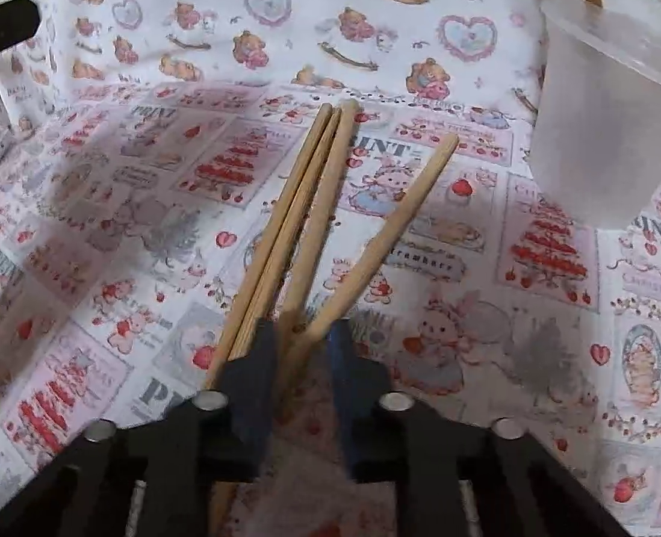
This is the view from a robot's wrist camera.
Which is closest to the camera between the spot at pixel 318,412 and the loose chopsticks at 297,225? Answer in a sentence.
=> Between the spot at pixel 318,412 and the loose chopsticks at 297,225, the one more in the foreground is the spot at pixel 318,412.
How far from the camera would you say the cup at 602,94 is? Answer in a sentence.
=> In camera coordinates, the cup at 602,94 has a depth of 104mm.
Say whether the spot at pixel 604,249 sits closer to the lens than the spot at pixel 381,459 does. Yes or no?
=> No.
